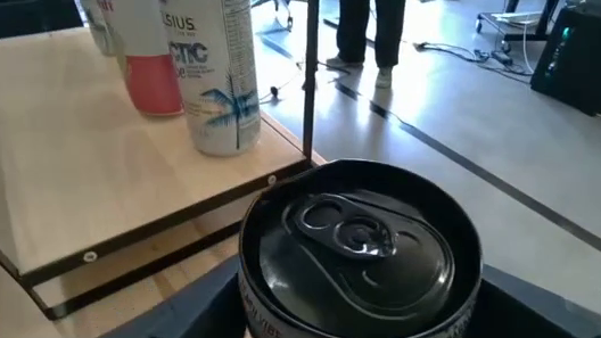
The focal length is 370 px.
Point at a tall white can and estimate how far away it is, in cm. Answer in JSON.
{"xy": [206, 23], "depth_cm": 21.9}
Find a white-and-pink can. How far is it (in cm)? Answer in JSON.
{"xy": [150, 101], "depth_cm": 31.4}
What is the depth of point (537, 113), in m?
2.209
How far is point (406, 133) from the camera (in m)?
1.976
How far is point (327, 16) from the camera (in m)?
3.258
